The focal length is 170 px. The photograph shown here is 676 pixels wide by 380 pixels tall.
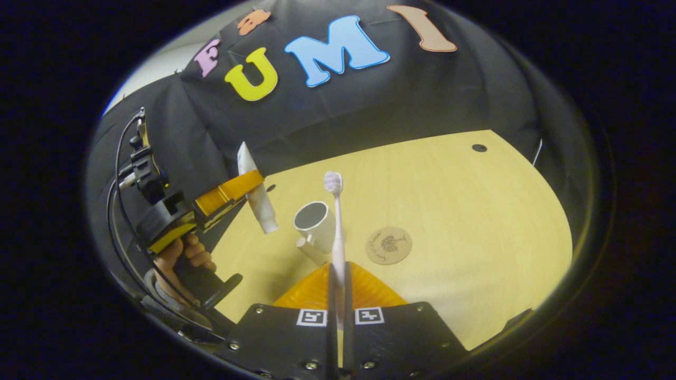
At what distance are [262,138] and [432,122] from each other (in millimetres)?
810

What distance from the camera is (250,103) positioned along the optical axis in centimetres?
66.4

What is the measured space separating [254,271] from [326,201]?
0.307 m

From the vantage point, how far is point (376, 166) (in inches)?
21.89

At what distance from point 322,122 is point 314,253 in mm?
607

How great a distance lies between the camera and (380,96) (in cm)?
49.9

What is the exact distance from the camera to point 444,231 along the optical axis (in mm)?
273

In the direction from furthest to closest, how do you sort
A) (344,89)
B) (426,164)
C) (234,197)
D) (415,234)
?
(344,89) > (426,164) > (415,234) > (234,197)

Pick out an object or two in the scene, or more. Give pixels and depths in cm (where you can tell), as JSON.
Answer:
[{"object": "pale pink toothbrush", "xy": [336, 231]}, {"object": "toothpaste tube", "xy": [255, 198], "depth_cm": 21.1}, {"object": "table", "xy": [465, 222], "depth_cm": 26.4}, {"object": "dark printed motif", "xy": [388, 246], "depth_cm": 29.8}, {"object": "wooden cylindrical handle", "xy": [311, 250], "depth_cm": 26.4}]

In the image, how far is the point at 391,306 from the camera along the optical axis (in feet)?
0.220

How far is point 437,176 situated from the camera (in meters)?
0.401

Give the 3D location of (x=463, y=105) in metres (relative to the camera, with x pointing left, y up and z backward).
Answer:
(-0.446, 0.359, -0.392)

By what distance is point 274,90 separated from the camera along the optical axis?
0.597 metres

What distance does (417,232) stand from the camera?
30.1cm

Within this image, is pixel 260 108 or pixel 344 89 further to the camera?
pixel 260 108

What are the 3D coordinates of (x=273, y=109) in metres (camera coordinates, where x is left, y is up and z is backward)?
(0.307, 0.459, -0.673)

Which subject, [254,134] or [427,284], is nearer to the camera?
[427,284]

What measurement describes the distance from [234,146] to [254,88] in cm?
41.5
